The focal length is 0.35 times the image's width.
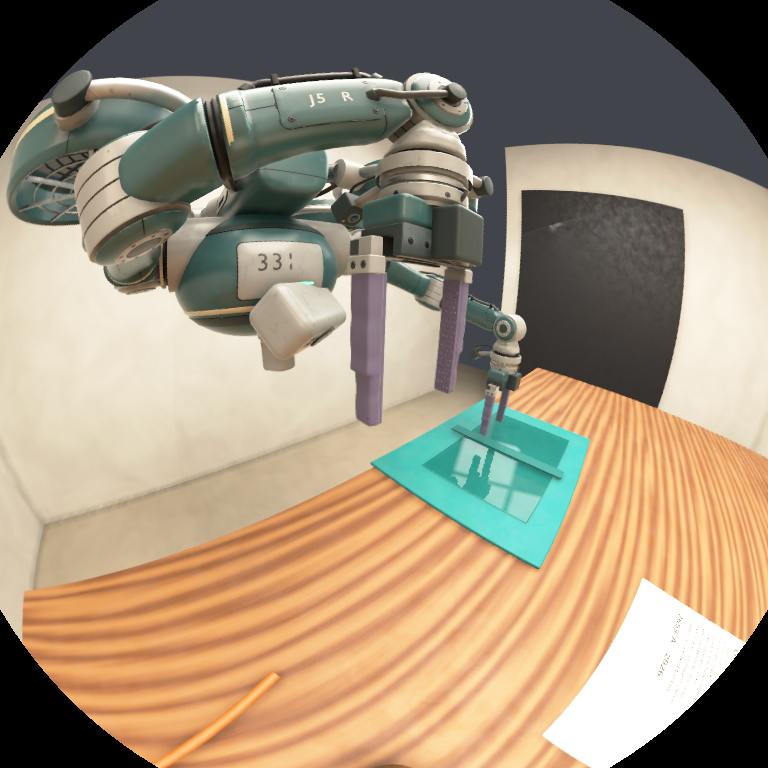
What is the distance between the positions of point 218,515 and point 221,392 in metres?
0.711

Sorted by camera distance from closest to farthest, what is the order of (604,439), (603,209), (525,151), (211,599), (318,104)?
(318,104) → (211,599) → (604,439) → (603,209) → (525,151)

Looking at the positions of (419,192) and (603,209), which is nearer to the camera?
(419,192)

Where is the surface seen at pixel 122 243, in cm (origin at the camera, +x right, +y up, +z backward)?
(-15.3, 8.2, -8.7)

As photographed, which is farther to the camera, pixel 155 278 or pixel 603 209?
pixel 603 209

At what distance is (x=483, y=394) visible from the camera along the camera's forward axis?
286.4 centimetres

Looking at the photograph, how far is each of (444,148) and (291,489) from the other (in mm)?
1620

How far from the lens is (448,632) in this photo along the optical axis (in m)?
0.217

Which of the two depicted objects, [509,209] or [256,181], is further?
[509,209]

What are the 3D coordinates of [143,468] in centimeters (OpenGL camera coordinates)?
(-144.5, -50.8, -109.6)

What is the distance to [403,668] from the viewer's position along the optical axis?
0.572 feet

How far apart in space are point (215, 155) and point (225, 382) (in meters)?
1.562

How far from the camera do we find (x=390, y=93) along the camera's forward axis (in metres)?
0.092

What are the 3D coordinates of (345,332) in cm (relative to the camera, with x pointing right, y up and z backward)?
(-27.8, 37.2, -190.0)

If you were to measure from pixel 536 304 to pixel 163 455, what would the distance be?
2.836 m

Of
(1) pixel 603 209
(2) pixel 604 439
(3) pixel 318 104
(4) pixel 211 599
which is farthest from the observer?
(1) pixel 603 209

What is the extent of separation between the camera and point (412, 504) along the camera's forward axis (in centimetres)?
43.6

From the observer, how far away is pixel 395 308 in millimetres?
2168

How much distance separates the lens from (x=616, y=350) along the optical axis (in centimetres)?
143.8

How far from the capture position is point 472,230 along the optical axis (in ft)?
0.461

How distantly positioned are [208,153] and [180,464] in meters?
1.789

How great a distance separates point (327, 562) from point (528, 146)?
9.366ft

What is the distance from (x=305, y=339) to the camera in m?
0.293
